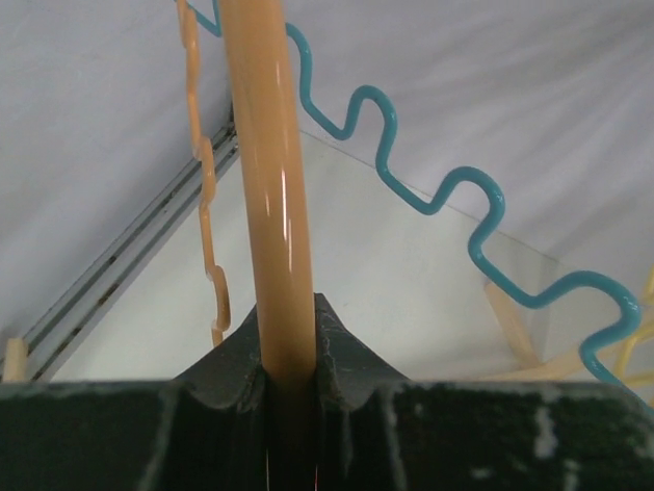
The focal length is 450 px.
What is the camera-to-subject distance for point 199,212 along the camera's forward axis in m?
0.60

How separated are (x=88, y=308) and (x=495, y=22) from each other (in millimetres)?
571

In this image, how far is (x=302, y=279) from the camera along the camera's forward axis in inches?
3.46

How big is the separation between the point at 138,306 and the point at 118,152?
17.9cm

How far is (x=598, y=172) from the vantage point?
23.54 inches

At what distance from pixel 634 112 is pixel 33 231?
0.66 m

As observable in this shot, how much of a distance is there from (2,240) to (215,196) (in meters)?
0.28

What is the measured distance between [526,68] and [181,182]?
1.586 ft

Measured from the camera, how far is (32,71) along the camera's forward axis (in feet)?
1.09

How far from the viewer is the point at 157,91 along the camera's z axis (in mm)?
508

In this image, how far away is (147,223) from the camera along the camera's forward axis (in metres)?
0.61

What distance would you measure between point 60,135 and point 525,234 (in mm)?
644

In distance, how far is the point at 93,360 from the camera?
0.46 m

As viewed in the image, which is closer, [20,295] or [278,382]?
[278,382]

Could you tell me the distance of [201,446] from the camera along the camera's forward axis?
0.04 metres

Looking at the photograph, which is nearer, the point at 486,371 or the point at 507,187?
the point at 486,371

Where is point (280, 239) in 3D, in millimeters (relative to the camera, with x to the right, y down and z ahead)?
(-9, -1, 85)

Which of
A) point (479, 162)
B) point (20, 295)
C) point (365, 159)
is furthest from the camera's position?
point (365, 159)

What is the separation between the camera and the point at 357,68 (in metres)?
0.62

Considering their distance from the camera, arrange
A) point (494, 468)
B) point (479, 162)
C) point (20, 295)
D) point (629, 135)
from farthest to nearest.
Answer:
point (479, 162) > point (629, 135) > point (20, 295) > point (494, 468)

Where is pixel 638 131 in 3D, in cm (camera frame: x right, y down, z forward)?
(36.4, -13.3, 54.4)

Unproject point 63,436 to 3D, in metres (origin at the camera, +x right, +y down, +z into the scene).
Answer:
(-0.019, 0.014, 0.031)
